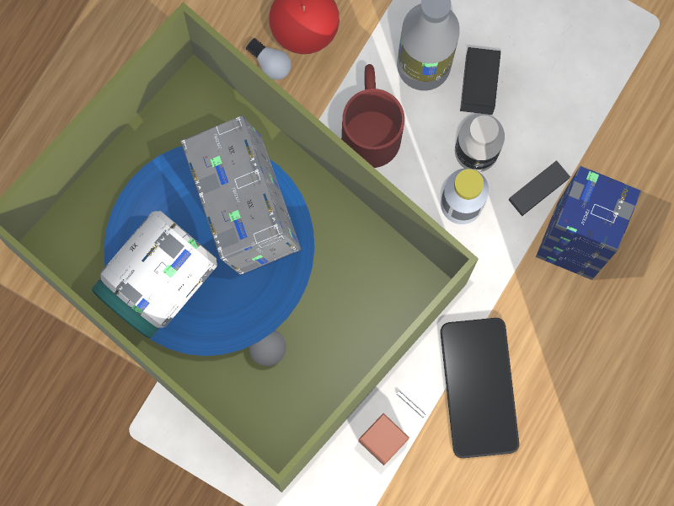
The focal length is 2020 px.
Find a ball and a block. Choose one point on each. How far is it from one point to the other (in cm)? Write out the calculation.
Ball: at (269, 349), depth ≈ 212.9 cm
Block: at (383, 438), depth ≈ 211.9 cm
Gap in the image plane ≈ 15.3 cm
Depth gap = 212.9 - 211.9 = 1.0 cm
Total distance = √(gap in the image plane² + depth gap²) = √(15.3² + 1.0²) = 15.3 cm
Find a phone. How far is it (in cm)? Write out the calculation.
Position in the image: (479, 388)
Opposite edges: (472, 319), (487, 455)
Apparent span = √((487 - 472)² + (455 - 319)²) = 137 px
Real span ≈ 14.6 cm
Distance from the camera = focal length · real span / apparent span = 2020 · 14.6 / 137 = 215.3 cm
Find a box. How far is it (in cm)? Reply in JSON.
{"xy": [588, 223], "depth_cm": 200.2}
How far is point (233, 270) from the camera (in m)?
2.162
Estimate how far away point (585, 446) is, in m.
2.158
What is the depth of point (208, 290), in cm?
216.4
